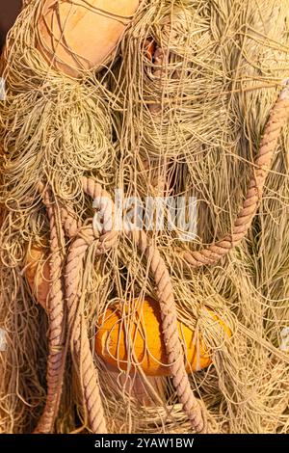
- Where along the depth axis is the thick rope near [165, 310], counting from the camera?
- Approx. 972 mm.
